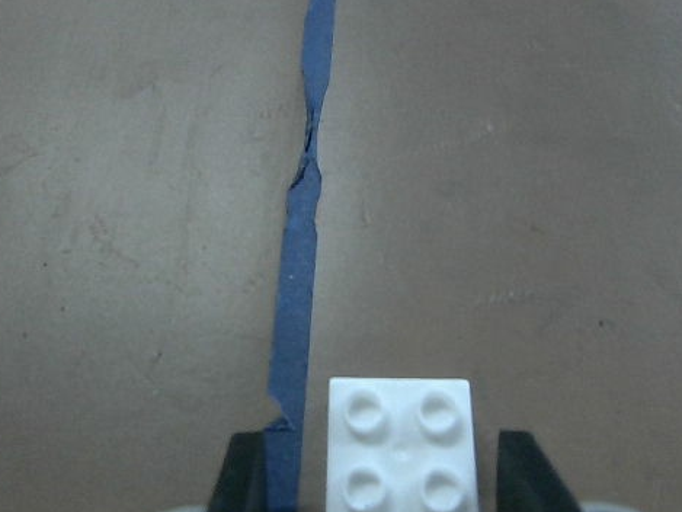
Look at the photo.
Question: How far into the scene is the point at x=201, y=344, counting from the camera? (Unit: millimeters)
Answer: 182 mm.

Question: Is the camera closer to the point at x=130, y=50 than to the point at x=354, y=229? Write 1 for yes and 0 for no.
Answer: 0

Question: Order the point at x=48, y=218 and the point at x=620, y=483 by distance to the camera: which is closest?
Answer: The point at x=620, y=483.

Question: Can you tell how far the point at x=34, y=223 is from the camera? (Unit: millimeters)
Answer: 200 mm.

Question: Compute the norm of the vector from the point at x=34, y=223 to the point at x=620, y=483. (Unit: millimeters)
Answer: 174 mm.

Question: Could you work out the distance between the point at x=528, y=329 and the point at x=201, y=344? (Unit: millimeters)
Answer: 87 mm.

